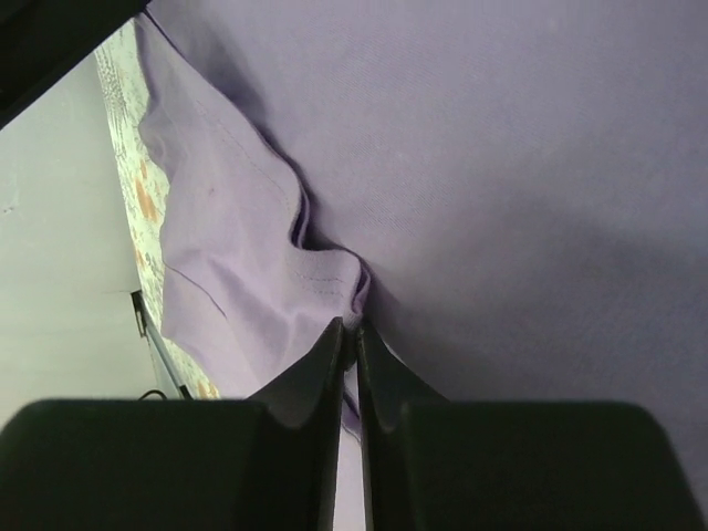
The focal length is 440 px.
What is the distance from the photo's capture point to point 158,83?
0.893ft

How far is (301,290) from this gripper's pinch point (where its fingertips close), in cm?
4.2

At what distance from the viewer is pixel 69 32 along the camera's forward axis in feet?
0.555

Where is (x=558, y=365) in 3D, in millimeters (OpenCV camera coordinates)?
(47, 22, 100)

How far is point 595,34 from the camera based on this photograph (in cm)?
7.6

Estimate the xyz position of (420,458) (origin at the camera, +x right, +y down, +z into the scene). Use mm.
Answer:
(5, 14, 31)

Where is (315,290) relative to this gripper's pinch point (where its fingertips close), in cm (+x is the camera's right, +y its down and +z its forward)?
(-1.4, -1.1, 2.7)

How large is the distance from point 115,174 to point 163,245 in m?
0.336

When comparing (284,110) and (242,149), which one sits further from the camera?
(242,149)

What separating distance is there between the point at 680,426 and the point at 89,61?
0.627 metres

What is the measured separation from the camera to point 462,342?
0.407 feet

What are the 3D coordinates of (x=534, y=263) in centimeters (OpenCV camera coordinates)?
(4.1, -0.2, 9.9)

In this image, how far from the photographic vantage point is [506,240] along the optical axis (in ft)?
0.339

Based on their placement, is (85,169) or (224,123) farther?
(85,169)

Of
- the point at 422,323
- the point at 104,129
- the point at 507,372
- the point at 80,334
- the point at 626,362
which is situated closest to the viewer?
the point at 626,362

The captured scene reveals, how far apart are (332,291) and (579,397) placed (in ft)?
0.308

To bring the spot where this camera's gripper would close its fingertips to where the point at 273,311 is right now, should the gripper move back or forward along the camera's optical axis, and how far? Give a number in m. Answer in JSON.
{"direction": "forward", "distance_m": 0.067}

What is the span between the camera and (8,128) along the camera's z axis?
1.602ft

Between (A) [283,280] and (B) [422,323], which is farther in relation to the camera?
(A) [283,280]

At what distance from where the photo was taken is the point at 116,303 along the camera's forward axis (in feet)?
2.235

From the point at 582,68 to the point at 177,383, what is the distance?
61.4 cm

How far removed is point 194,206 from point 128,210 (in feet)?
1.103

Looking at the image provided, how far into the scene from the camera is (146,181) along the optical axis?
0.416 meters

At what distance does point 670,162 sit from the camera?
0.238 ft

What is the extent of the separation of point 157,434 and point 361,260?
0.124 metres

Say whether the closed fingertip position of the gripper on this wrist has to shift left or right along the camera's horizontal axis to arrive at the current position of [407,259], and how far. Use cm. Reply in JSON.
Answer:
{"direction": "right", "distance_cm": 1.8}

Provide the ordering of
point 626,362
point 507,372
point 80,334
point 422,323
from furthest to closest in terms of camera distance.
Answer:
point 80,334, point 422,323, point 507,372, point 626,362
